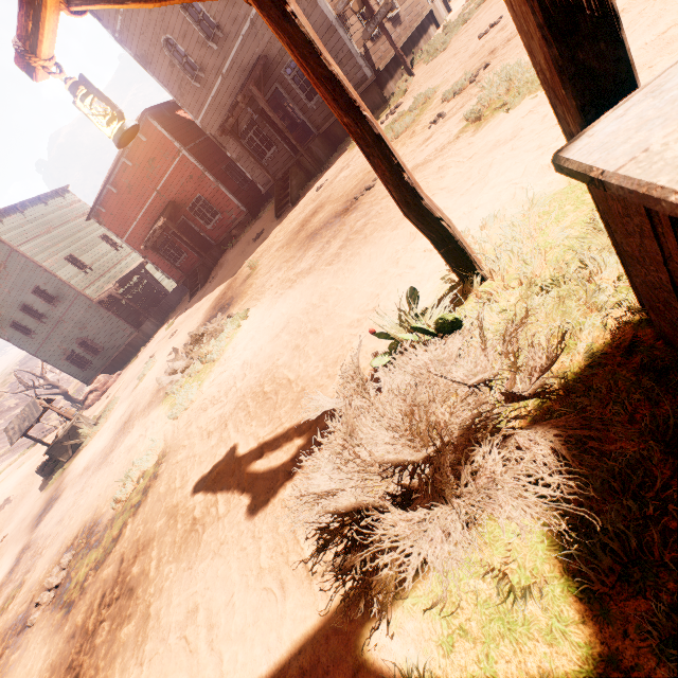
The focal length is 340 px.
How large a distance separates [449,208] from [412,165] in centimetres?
233

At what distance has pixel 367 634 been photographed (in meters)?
1.50

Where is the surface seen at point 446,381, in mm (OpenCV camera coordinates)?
(458, 183, 1442)

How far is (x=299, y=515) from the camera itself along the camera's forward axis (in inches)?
70.1

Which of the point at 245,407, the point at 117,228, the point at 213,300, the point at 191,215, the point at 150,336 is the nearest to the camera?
the point at 245,407

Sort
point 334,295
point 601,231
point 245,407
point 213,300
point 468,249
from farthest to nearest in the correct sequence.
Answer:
point 213,300
point 334,295
point 245,407
point 468,249
point 601,231

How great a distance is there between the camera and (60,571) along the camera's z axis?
516cm

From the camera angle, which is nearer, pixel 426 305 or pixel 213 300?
pixel 426 305

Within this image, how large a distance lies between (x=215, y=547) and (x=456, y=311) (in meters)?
2.62

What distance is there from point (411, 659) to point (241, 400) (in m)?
3.45

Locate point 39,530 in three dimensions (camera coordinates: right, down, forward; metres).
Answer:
(-7.43, 4.75, 8.42)

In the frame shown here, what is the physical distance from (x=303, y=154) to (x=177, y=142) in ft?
27.0

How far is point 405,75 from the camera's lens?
1238 centimetres

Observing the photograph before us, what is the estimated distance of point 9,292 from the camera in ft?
72.6

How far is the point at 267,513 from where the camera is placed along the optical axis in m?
2.55

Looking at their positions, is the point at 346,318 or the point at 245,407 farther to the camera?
the point at 245,407

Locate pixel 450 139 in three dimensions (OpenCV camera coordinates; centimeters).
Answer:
(164, -293, 497)

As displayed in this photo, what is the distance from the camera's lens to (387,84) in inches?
487

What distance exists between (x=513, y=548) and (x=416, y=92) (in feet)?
37.2

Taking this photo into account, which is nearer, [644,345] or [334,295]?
[644,345]

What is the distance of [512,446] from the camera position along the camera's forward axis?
118 centimetres

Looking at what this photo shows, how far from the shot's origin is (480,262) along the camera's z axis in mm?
2473

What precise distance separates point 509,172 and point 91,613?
6157 millimetres
